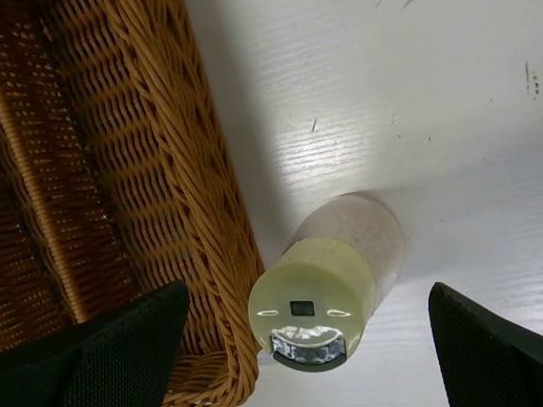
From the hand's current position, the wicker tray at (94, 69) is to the left.
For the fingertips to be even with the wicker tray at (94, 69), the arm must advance 170 mm.
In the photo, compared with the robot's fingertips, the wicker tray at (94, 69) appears higher.
